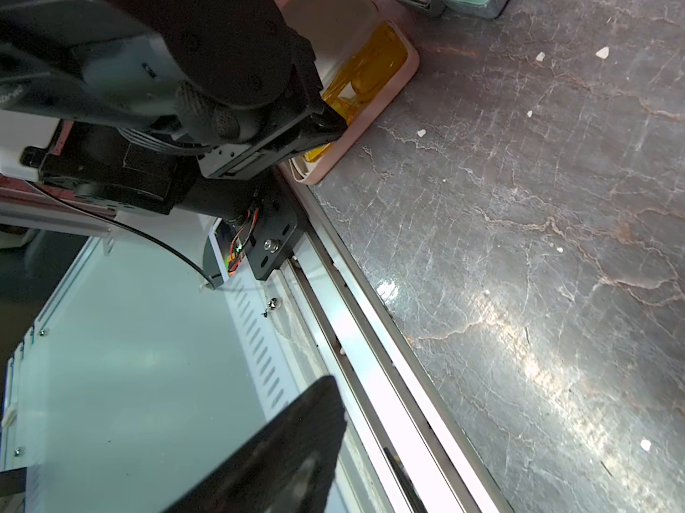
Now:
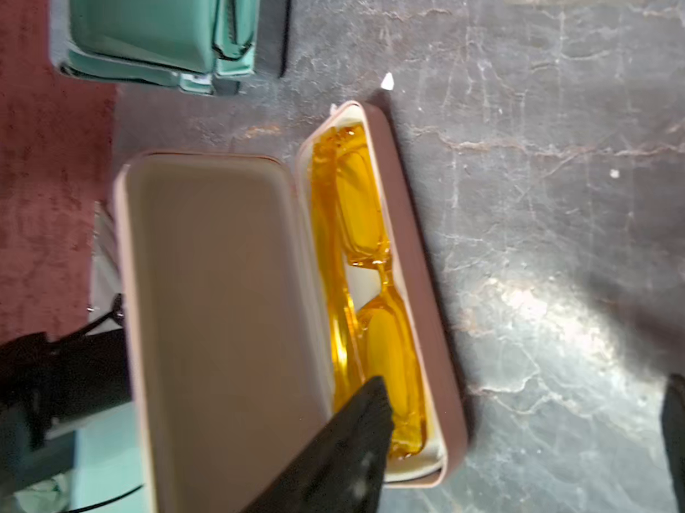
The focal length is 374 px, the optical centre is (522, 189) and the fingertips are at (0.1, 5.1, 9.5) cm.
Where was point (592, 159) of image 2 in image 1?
out of view
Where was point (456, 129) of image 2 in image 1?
[656, 100]
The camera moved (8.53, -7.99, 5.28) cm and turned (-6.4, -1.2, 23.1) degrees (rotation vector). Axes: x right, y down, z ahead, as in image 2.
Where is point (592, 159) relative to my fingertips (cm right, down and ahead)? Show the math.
Match in image 1: out of view, so can't triangulate
Depth ~ 13.2 cm
Right of the camera = (x - centre x) * depth / focal length = (592 - 522) * 13.2 / 374 = 2.5 cm
Down from the camera = (y - centre y) * depth / focal length = (159 - 189) * 13.2 / 374 = -1.1 cm
Offset = (right, down, depth) - fingertips = (2.5, -1.1, 13.2) - (0.1, 5.1, 9.5) = (2.4, -6.2, 3.7) cm
Between the fingers? no
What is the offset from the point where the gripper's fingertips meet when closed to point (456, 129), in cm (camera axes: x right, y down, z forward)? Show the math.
Match in image 1: (656, 100)
Lens distortion: small
With the camera's turn undone = (656, 100) rotated by (6.4, 1.2, -23.1) degrees = (614, 5)
Shift in x = 614 - 456 = 158 px
Pixels from centre = 614 - 522 = 92 px
Depth = (focal length * move right - pixels from centre * move ahead) / shift = (374 * 8.53 - 92 * 5.28) / 158 = (3190.22 - 485.76) / 158 = 2704.46 / 158 = 17.1 cm
Right of the camera ~ -3.0 cm
Down from the camera ~ -2.5 cm
Offset = (right, down, depth) - fingertips = (-3.0, -2.5, 17.1) - (0.1, 5.1, 9.5) = (-3.1, -7.6, 7.6) cm
Between the fingers? no
